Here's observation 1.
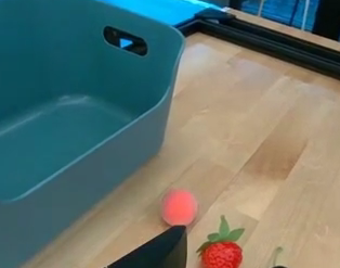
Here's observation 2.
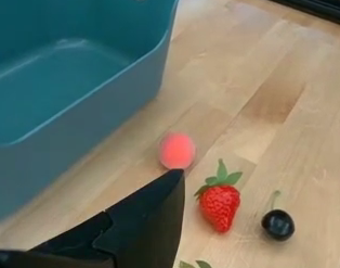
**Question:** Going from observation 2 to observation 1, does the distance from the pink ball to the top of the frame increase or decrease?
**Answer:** increase

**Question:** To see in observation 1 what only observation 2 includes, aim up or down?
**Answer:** down

